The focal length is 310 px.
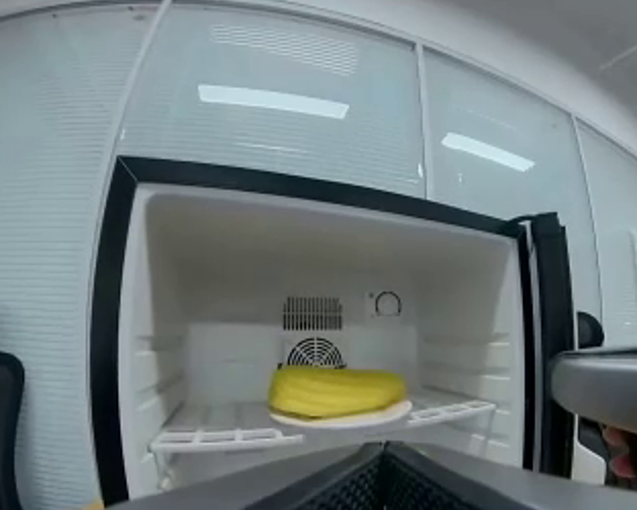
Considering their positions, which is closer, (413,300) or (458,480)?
(458,480)

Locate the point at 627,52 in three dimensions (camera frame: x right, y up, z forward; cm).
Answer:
(267.7, 204.6, 173.4)

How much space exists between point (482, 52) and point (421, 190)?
105.6cm

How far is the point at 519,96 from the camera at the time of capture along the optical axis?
1377 mm

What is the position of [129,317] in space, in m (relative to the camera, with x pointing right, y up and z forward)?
(-0.130, -0.039, 0.199)

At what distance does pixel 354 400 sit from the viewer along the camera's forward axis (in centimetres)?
27.0

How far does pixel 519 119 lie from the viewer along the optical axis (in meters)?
1.323

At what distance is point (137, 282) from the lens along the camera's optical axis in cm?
21.1

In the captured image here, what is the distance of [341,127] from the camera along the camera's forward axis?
1.079 m

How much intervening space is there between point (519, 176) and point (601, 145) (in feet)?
3.438

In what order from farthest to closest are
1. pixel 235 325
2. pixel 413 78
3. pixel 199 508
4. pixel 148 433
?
1. pixel 413 78
2. pixel 235 325
3. pixel 148 433
4. pixel 199 508

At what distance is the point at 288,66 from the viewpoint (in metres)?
1.107

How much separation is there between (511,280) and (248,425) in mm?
313

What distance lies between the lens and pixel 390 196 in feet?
0.885

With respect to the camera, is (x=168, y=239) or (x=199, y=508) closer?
(x=199, y=508)

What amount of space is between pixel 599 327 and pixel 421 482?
1.309 metres

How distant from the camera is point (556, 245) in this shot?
0.266 m

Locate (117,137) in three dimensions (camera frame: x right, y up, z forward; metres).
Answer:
(-0.644, 0.379, 0.918)

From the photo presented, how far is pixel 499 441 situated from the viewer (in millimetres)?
270

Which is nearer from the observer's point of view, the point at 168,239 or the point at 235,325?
the point at 168,239

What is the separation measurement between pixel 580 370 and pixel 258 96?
1.171 m

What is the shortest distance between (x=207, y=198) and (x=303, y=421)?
0.200m

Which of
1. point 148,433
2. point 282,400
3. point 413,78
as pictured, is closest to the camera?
point 148,433
